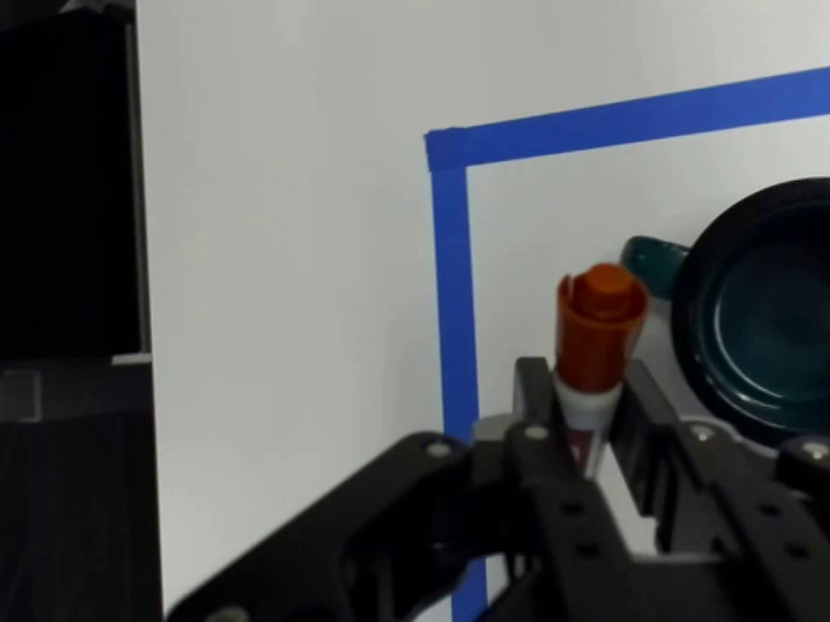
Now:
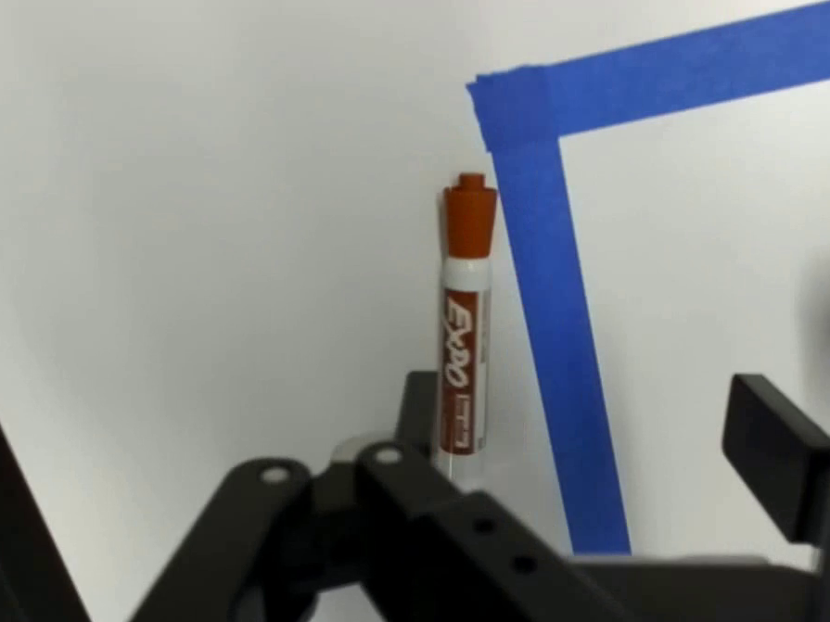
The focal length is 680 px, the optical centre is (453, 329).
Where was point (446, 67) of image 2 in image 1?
[414, 125]
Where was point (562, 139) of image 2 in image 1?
[468, 167]
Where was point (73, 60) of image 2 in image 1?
[243, 112]
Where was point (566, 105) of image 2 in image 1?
[473, 149]
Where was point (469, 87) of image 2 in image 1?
[424, 136]
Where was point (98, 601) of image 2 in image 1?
[168, 437]
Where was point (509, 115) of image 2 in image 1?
[443, 153]
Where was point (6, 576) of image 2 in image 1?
[134, 585]
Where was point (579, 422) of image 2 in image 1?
[460, 347]
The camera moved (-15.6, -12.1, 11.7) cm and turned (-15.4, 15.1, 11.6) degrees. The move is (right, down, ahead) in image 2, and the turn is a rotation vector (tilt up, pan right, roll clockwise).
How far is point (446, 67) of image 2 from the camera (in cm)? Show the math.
In image 1: (414, 125)
Lens distortion: small
Corrected for the turn = (414, 125) rotated by (15.4, -15.1, -11.6) degrees = (138, -84)
Shift in x = 138 - 446 = -308 px
Pixels from centre = 138 - 453 = -315 px
Depth = (focal length * move right - pixels from centre * move ahead) / shift = (680 * (-15.6) - (-315) * 11.7) / (-308) = (-10608 - (-3685.5)) / (-308) = -6922.5 / (-308) = 22.5 cm
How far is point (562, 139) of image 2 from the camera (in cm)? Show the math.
In image 1: (468, 167)
Lens distortion: small
Corrected for the turn = (468, 167) rotated by (15.4, -15.1, -11.6) degrees = (218, -35)
Shift in x = 218 - 562 = -344 px
Pixels from centre = 218 - 453 = -235 px
Depth = (focal length * move right - pixels from centre * move ahead) / shift = (680 * (-15.6) - (-235) * 11.7) / (-344) = (-10608 - (-2749.5)) / (-344) = -7858.5 / (-344) = 22.8 cm
